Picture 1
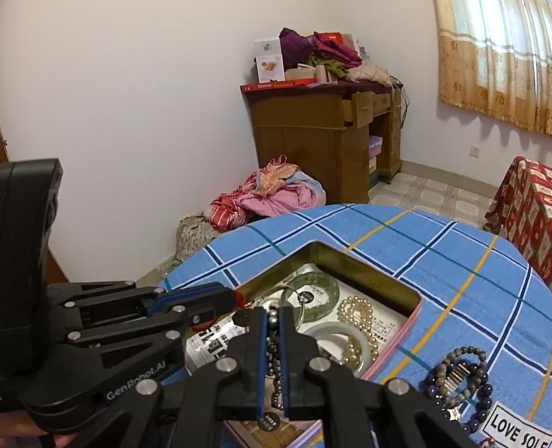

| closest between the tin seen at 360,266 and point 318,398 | Point 318,398 |
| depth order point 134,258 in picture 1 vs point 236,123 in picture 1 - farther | Point 236,123 in picture 1 |
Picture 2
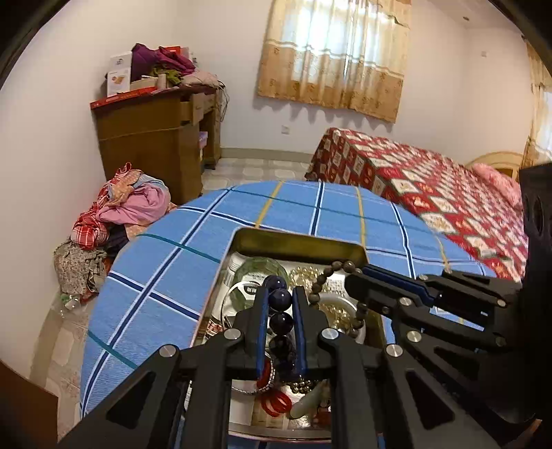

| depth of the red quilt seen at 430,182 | 62.0 cm |
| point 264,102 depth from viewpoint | 176.9 cm |
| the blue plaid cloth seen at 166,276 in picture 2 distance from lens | 20.8 cm |
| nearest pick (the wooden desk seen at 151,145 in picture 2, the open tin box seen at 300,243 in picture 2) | The open tin box |
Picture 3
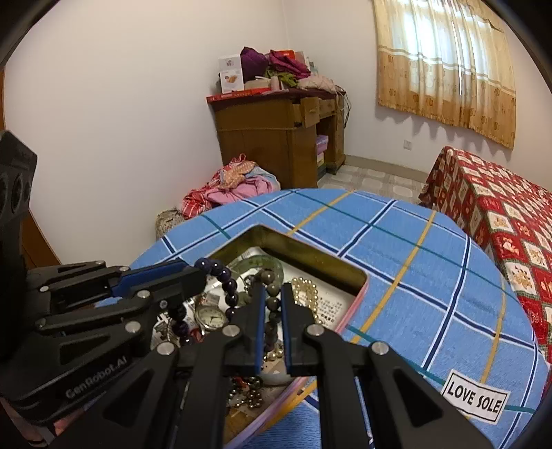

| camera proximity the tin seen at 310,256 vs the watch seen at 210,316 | The watch |
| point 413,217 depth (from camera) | 28.5 cm |
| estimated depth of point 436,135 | 132.9 cm |
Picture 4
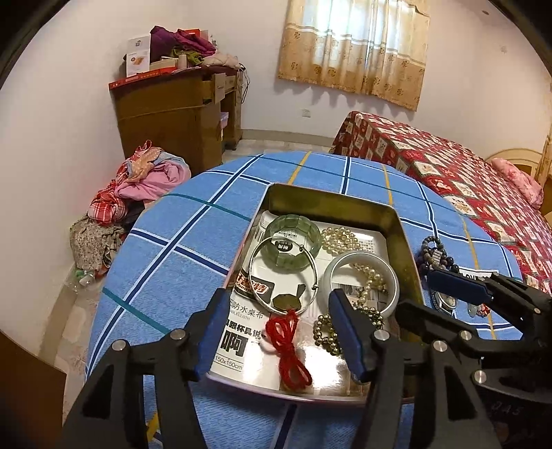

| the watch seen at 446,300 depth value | 16.7 cm |
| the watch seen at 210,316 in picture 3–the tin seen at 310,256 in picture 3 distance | 11.9 cm |
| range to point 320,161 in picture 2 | 139.3 cm |
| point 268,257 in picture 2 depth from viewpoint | 25.5 cm |
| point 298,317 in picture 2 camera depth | 9.1 cm |
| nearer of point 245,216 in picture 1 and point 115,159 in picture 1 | Point 115,159 in picture 1 |
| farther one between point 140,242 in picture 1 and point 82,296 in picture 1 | Point 140,242 in picture 1 |
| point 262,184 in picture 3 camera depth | 116.7 cm |
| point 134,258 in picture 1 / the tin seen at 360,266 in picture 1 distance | 113.4 cm |
